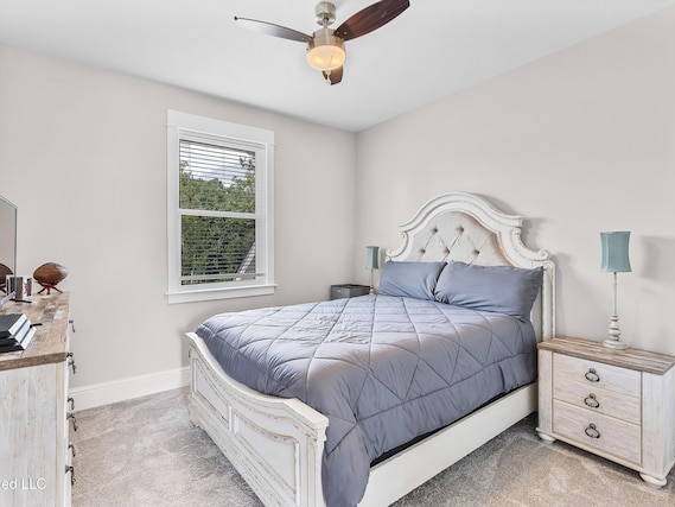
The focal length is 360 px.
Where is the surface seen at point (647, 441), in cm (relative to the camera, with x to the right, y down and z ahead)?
(159, 96, 194)

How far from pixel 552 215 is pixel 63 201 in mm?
3582

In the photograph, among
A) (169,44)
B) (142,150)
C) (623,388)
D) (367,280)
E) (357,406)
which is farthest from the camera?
(367,280)

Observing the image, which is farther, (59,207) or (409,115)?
(409,115)

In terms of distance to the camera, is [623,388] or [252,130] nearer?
[623,388]

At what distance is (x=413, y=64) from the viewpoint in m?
2.78

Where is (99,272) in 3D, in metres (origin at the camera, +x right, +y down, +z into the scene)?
(-1.84, 0.15, 2.72)

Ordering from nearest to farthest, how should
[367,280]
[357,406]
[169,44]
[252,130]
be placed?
[357,406] < [169,44] < [252,130] < [367,280]

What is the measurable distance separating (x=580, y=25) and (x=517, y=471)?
2706mm

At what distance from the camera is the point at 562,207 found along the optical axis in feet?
8.73

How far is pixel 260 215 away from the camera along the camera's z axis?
3657 millimetres

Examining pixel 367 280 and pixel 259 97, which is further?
pixel 367 280

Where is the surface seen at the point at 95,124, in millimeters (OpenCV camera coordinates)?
(-1857, -991, 2697)

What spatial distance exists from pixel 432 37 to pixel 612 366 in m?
2.25

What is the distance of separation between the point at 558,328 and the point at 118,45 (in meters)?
3.65

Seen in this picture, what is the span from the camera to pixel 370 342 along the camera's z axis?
72.5 inches

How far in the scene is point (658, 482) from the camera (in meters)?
1.90

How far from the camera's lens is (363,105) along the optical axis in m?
3.53

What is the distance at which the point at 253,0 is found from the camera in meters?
2.00

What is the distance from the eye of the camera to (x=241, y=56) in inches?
101

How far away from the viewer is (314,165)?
159 inches

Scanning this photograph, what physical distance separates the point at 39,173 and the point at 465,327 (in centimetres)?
306

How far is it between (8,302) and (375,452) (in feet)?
6.20
